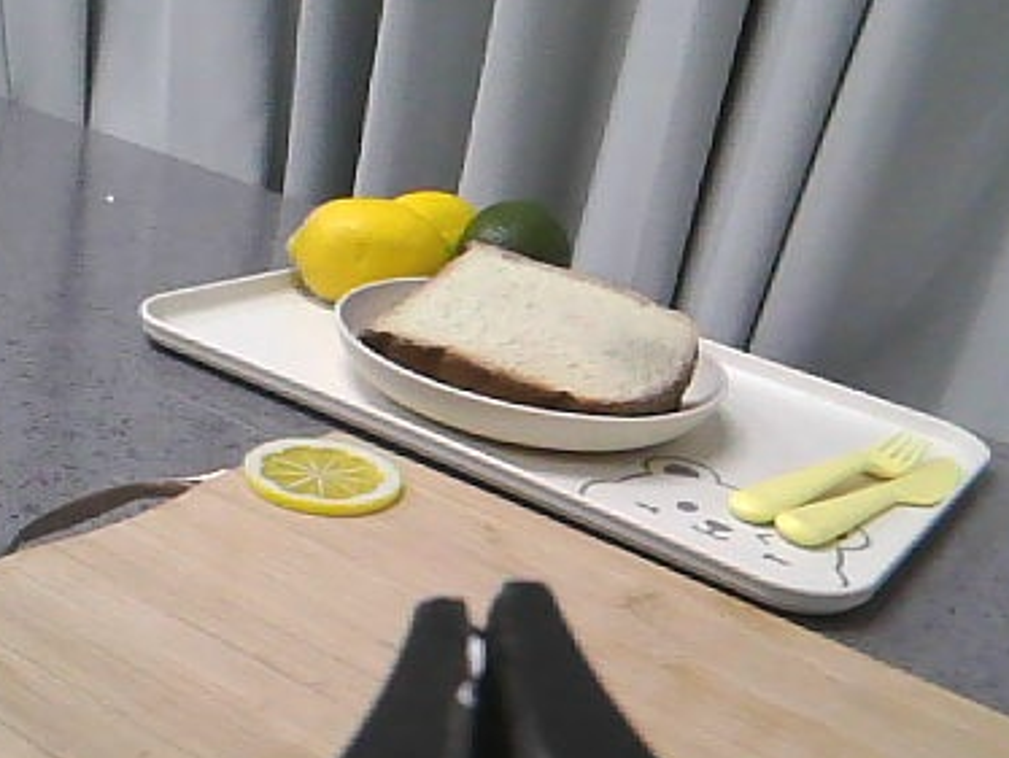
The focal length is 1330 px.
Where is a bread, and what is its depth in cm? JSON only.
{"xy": [519, 330], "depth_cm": 61.3}
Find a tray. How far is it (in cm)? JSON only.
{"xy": [254, 330], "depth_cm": 68.7}
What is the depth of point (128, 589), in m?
0.398
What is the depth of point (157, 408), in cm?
57.5
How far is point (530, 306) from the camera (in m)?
0.632
